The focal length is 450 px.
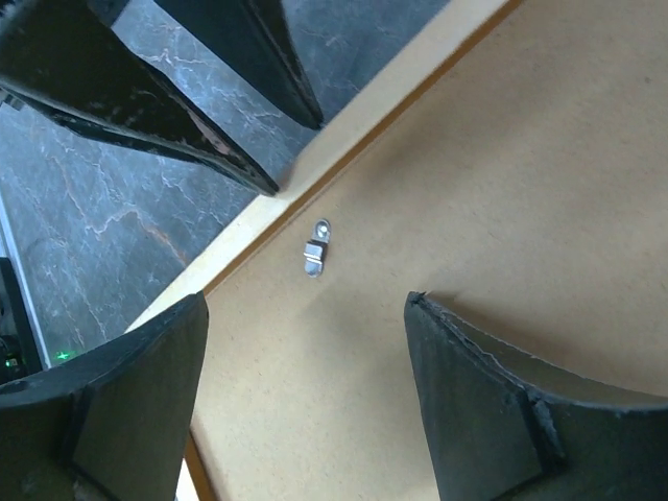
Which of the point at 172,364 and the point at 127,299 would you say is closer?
the point at 172,364

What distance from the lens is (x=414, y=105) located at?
0.16 metres

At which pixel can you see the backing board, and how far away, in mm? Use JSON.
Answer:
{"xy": [548, 210], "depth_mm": 136}

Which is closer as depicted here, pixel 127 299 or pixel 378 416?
pixel 378 416

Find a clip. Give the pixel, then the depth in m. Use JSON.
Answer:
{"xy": [316, 248], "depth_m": 0.179}

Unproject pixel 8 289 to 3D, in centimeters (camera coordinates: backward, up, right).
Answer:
(-34.9, -3.2, -26.3)

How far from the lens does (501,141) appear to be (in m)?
0.14

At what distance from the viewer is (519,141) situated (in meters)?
0.14

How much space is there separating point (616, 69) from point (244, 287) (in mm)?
155

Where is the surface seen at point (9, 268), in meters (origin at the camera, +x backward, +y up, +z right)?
(-0.360, -0.015, -0.271)

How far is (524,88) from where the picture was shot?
0.14 m

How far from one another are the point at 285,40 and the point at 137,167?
0.549 feet

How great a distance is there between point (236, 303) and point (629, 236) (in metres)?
0.15

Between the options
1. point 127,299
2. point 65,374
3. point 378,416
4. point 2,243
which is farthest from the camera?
point 2,243

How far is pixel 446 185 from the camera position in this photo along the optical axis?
153 mm

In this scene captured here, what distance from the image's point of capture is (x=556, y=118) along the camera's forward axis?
0.446 feet

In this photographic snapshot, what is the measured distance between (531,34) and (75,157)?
0.985 feet

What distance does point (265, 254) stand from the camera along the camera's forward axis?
0.20 m

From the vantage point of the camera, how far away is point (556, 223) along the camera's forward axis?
5.32 inches
